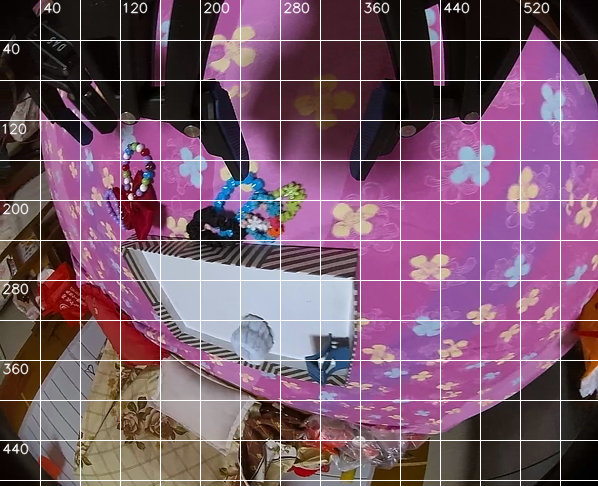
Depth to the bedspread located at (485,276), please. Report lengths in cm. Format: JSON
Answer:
{"answer_cm": 17.1}
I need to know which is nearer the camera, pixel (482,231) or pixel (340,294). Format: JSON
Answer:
{"answer": "pixel (482,231)"}
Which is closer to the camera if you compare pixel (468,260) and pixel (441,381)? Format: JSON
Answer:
{"answer": "pixel (468,260)"}
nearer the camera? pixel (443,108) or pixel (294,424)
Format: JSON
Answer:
{"answer": "pixel (443,108)"}
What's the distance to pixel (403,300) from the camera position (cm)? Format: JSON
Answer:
{"answer_cm": 21.4}
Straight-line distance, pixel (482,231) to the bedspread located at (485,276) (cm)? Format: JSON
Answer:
{"answer_cm": 5.5}
